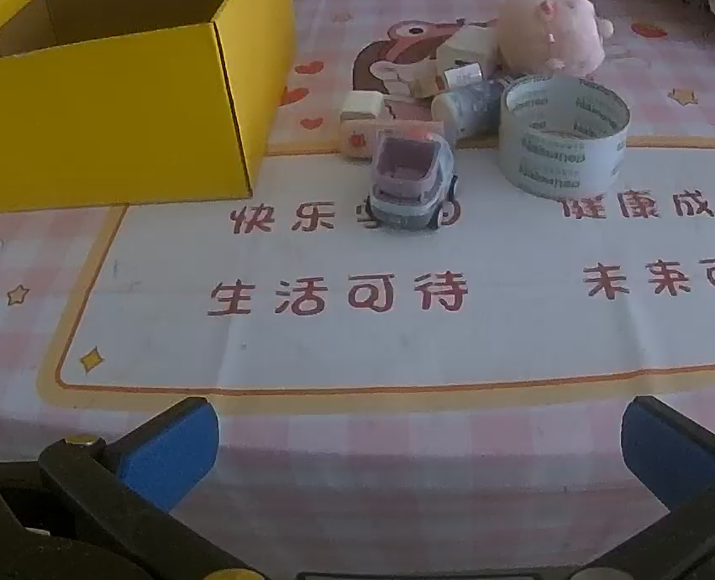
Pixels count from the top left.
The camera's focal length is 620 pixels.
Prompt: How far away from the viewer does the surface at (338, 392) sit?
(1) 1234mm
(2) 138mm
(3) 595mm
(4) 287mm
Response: 4

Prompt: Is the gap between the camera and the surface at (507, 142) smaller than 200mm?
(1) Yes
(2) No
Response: 2

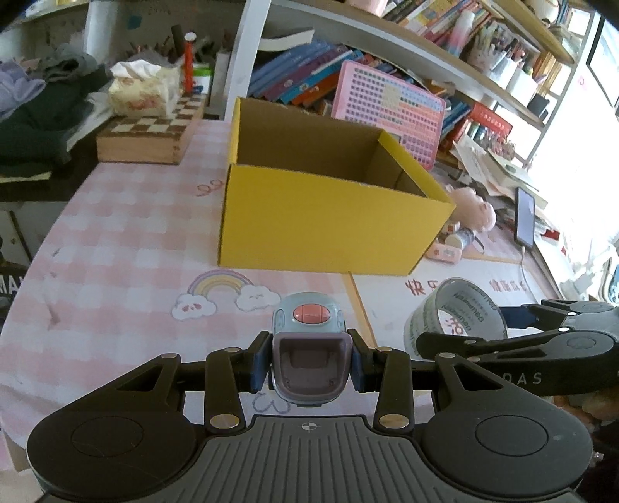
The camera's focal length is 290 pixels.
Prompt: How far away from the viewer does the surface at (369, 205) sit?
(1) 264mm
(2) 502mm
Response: 1

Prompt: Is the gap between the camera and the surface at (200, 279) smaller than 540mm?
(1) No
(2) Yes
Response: 2

